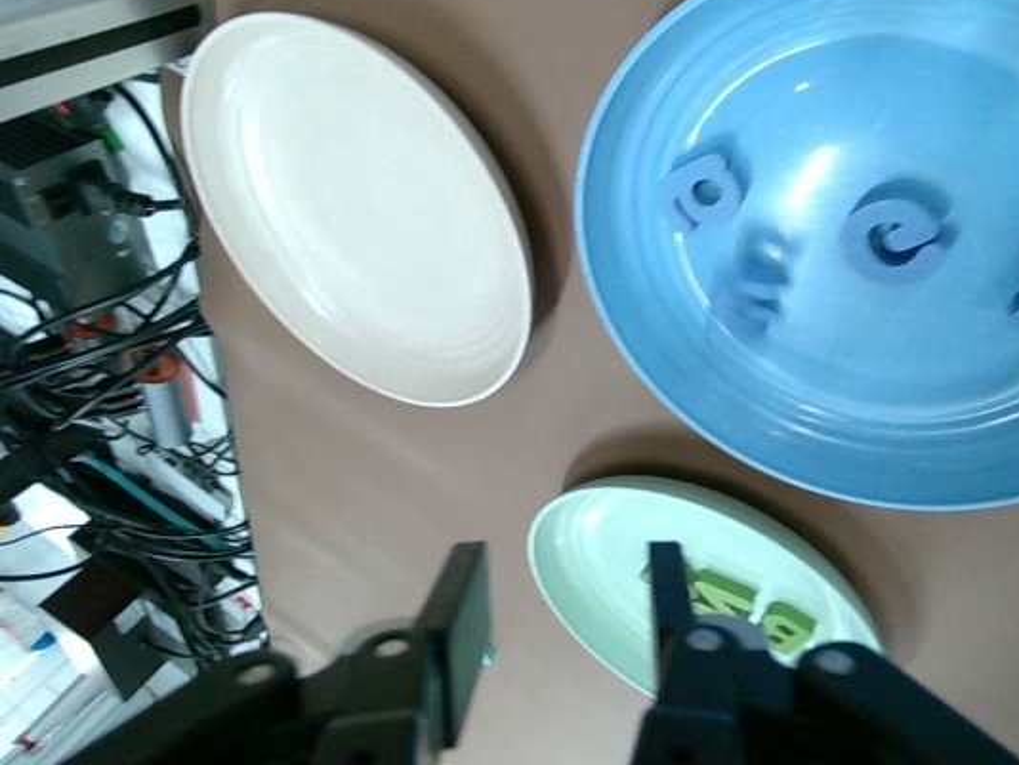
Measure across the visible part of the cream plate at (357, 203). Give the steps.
True size ≈ 18.6 cm
Edge pixels: (225, 25), (497, 388)
Size in pixels = √((497 - 225)² + (388 - 25)²) = 454 px
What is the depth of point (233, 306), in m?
0.451
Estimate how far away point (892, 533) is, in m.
0.313
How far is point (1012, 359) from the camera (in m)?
0.230
